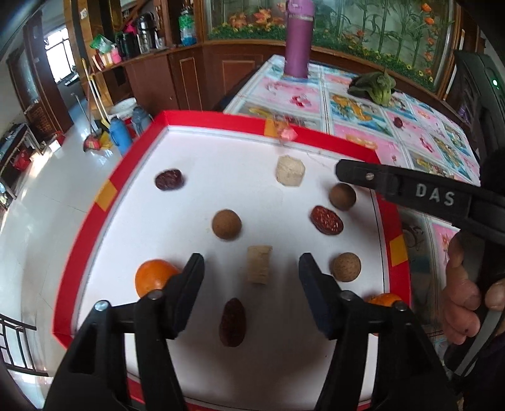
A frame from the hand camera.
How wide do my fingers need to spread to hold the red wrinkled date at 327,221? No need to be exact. 19 millimeters
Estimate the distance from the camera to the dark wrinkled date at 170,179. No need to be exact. 158 millimeters
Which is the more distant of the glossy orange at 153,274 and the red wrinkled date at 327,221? The red wrinkled date
